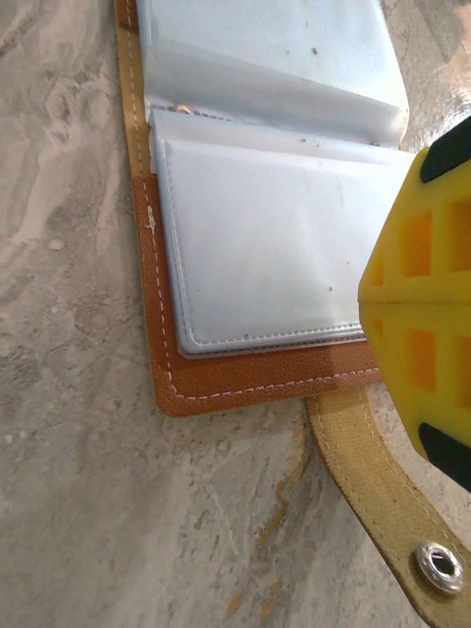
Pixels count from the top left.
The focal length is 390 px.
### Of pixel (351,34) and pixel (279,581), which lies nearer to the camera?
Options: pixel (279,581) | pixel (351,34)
pixel (279,581)

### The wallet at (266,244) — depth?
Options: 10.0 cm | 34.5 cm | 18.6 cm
10.0 cm

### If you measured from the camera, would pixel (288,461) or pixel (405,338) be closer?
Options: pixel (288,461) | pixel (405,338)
pixel (405,338)

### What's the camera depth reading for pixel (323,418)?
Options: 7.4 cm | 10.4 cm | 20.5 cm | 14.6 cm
10.4 cm

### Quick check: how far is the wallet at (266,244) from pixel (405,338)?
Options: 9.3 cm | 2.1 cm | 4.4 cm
4.4 cm

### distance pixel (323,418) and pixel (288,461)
1.5 cm.

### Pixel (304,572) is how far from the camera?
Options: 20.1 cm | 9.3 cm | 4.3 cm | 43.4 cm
9.3 cm

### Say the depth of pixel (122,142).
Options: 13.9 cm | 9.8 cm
9.8 cm

